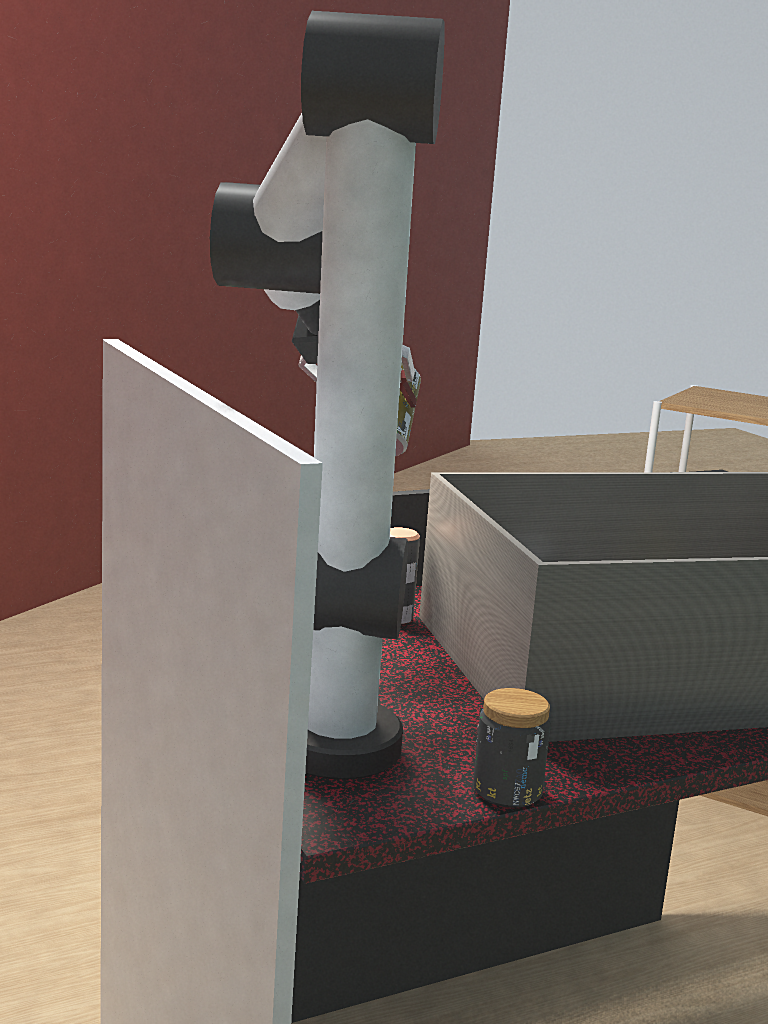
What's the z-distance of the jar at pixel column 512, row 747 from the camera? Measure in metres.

1.23

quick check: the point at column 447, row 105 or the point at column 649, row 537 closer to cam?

point at column 649, row 537

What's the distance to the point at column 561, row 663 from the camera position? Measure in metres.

1.38

